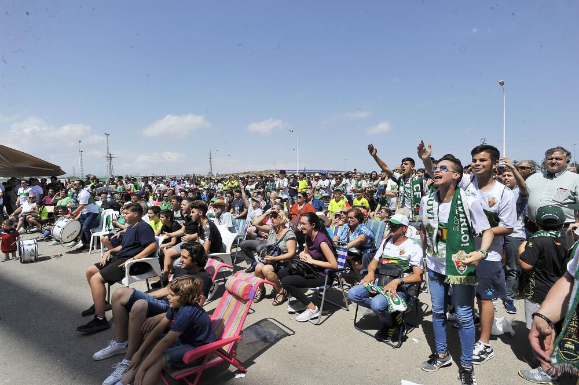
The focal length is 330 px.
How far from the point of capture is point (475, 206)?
2760 millimetres

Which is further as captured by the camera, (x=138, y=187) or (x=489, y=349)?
(x=138, y=187)

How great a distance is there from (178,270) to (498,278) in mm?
3637

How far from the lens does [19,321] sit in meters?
4.28

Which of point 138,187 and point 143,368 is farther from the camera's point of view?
point 138,187

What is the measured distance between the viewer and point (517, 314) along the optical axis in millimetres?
4281

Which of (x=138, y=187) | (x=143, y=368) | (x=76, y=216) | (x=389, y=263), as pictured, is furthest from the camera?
(x=138, y=187)

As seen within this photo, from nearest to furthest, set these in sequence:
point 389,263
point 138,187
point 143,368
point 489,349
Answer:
point 143,368, point 489,349, point 389,263, point 138,187

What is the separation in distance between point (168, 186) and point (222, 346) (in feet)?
65.5

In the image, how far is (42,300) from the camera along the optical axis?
507cm

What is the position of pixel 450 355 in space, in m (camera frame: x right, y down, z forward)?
(1.50, 1.53, 3.12)

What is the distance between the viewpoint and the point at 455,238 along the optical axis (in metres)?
2.77

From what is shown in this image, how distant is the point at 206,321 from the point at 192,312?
0.66 feet

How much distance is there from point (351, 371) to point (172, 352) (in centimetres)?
162

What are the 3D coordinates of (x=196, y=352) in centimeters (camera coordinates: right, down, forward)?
(-75, 130, 270)

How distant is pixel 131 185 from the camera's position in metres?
20.0

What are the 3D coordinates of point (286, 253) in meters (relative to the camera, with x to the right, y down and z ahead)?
(-0.04, 0.86, 4.69)

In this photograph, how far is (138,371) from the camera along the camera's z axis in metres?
2.71

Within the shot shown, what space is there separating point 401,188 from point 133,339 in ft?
13.0

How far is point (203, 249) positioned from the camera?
4.04 m

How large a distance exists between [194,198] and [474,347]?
8.48 meters

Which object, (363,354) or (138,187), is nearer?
(363,354)

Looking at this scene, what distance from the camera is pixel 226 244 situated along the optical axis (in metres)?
6.45
